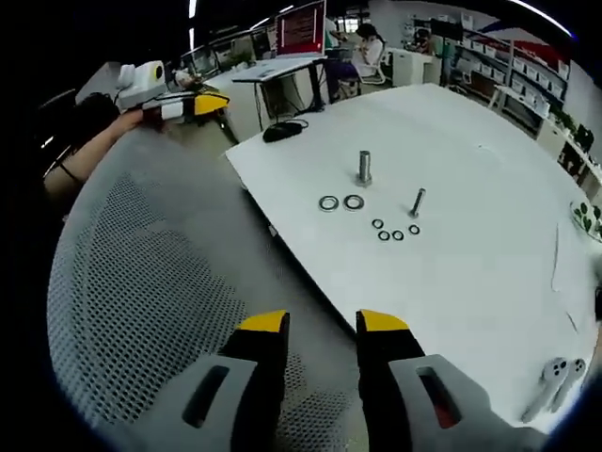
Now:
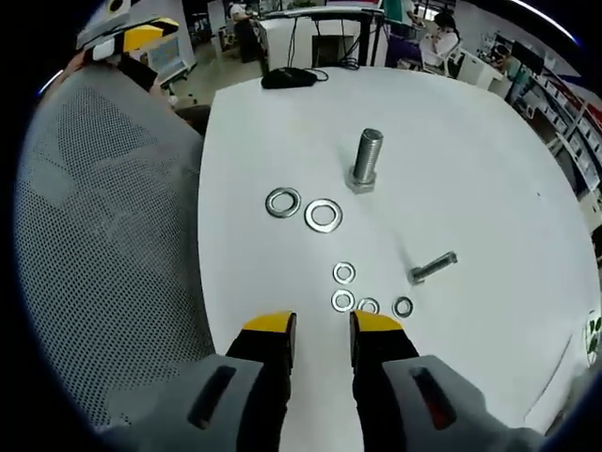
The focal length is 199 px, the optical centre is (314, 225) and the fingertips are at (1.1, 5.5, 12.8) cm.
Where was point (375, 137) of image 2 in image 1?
[366, 153]
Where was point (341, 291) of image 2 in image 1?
[380, 232]
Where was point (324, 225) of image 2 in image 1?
[356, 207]
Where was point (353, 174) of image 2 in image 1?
[359, 178]
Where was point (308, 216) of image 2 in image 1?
[345, 205]
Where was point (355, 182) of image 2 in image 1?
[362, 181]
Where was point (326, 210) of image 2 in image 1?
[353, 200]
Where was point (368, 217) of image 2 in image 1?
[378, 196]
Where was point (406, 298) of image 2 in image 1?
[414, 225]
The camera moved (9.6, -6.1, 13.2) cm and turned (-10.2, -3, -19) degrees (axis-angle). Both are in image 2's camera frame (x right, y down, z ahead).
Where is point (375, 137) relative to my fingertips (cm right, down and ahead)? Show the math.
In image 1: (366, 153)
Lens distortion: too large to triangulate
Depth ≈ 15.1 cm
Right of the camera ≈ 5.2 cm
Down from the camera ≈ -7.5 cm
From the fingertips = (right, down, depth) - fingertips = (5.2, -7.5, 15.1) - (1.1, 5.5, 12.8) = (4.1, -13.0, 2.3) cm
Between the fingers? no
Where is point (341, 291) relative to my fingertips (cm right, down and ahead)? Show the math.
In image 1: (380, 232)
Lens distortion: small
Corrected for the turn = (380, 232) rotated by (10.2, 3, 19) degrees = (391, 220)
Disparity in y = 220 - 291 = -71 px
Pixels from centre = 220 - 225 = -5 px
Depth = (focal length · move down - pixels from centre · move ahead) / disparity = (199 · (-6.1) - (-5) · 13.2) / (-71) = (-1213.9 - (-66)) / (-71) = -1147.9 / (-71) = 16.2 cm
Right of the camera ≈ 2.3 cm
Down from the camera ≈ 5.6 cm
From the fingertips = (right, down, depth) - fingertips = (2.3, 5.6, 16.2) - (1.1, 5.5, 12.8) = (1.2, 0.1, 3.4) cm
Between the fingers? no
